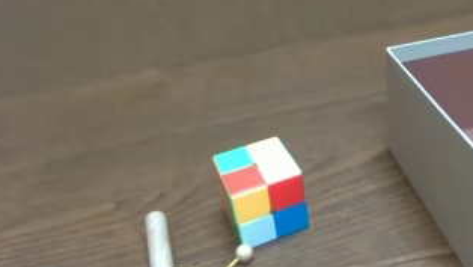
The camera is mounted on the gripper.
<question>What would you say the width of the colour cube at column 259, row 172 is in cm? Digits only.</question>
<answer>5.1</answer>
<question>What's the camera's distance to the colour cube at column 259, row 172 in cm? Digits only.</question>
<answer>32.4</answer>
